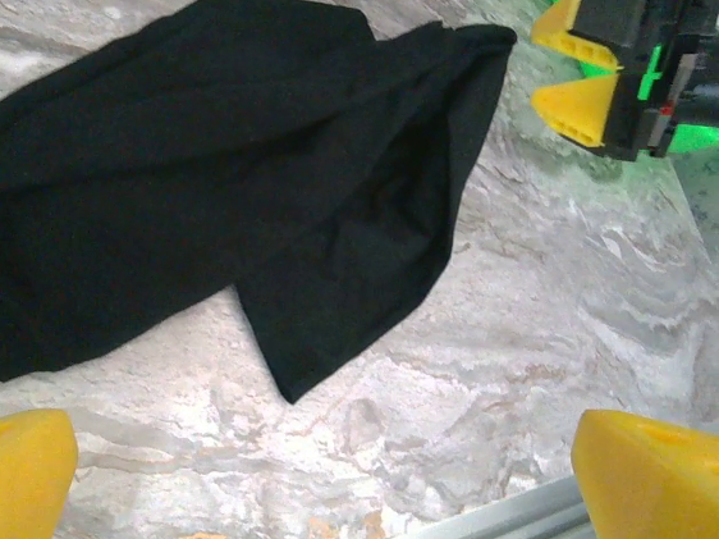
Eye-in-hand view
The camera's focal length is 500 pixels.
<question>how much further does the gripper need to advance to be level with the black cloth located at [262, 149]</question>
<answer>The black cloth located at [262, 149]: 262 mm.</answer>
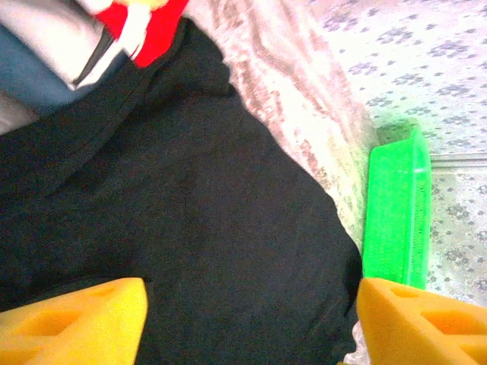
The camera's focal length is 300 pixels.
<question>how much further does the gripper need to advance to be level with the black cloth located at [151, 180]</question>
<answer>The black cloth located at [151, 180]: 128 mm.</answer>
